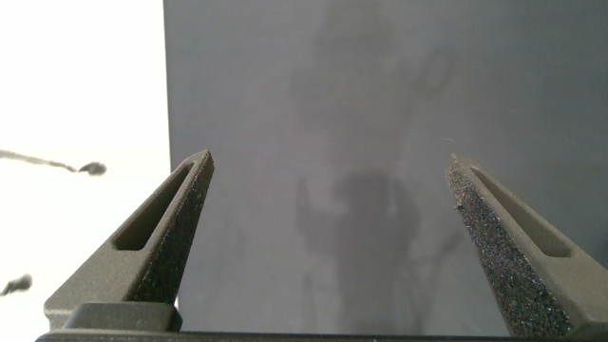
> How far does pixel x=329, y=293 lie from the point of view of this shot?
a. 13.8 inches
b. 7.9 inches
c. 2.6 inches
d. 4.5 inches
a. 13.8 inches
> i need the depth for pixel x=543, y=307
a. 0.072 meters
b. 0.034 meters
a. 0.072 meters
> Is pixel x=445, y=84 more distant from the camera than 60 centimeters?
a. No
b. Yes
a. No
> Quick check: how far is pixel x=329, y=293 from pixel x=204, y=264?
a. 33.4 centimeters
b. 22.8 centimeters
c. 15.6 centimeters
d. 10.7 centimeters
c. 15.6 centimeters
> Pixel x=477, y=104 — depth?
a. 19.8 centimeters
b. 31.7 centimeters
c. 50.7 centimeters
b. 31.7 centimeters
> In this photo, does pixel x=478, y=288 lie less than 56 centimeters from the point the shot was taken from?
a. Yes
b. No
a. Yes
